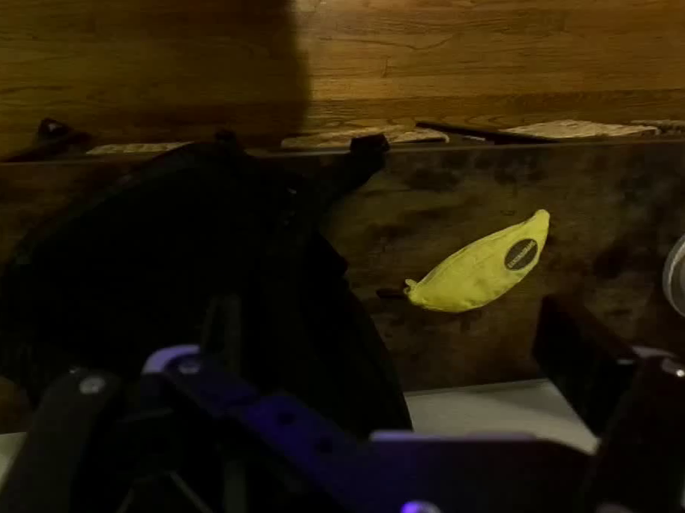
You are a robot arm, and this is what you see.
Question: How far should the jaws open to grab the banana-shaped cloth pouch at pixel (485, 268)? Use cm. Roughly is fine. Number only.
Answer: 8

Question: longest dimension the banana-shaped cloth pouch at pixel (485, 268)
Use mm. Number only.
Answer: 186

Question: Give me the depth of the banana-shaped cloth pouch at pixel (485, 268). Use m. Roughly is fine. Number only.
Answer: 0.71

